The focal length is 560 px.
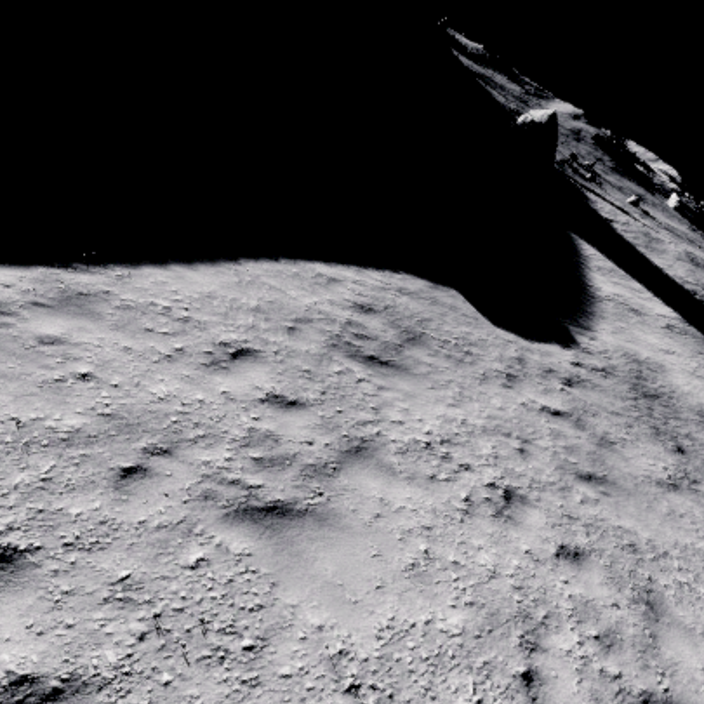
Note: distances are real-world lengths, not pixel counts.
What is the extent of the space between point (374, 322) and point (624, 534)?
5.50 meters

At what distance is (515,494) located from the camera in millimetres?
7447

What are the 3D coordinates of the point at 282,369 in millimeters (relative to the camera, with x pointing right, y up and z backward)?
(-946, -262, -7801)

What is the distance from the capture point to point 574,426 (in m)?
10.4

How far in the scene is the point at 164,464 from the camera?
18.0 feet

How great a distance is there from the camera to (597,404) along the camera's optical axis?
1210 centimetres

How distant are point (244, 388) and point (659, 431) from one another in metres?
10.1

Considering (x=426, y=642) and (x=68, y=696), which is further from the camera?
(x=426, y=642)

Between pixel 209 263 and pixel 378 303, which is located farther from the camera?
pixel 378 303

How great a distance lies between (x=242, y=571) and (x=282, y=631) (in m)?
0.63

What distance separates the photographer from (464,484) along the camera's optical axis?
7188mm

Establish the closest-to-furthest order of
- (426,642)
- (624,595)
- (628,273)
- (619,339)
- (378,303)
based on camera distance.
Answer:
1. (426,642)
2. (624,595)
3. (378,303)
4. (619,339)
5. (628,273)

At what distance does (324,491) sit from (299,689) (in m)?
2.17

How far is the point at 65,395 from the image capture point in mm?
5795

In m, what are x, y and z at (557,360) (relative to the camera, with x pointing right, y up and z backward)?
(5.11, -0.24, -13.52)

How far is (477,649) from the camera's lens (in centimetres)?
497

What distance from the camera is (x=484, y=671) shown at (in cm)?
478

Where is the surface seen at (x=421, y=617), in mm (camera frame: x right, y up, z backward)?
(655, -2483, -5043)

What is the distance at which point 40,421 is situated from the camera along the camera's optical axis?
5396 millimetres

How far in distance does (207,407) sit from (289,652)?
2981mm

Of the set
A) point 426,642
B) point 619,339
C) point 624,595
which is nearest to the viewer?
point 426,642

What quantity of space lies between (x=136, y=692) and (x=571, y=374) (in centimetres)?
1164
